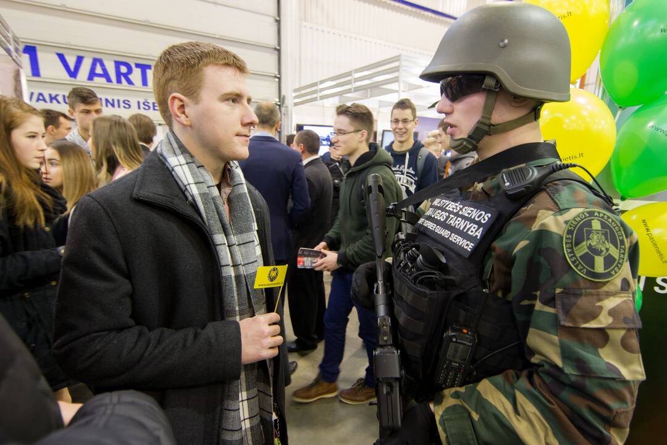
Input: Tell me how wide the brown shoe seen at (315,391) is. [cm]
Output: approximately 8.8cm
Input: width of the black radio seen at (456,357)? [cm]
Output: approximately 6.8cm
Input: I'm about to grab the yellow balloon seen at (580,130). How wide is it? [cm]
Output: approximately 25.3cm
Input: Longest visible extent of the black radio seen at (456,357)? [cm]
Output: approximately 13.2cm
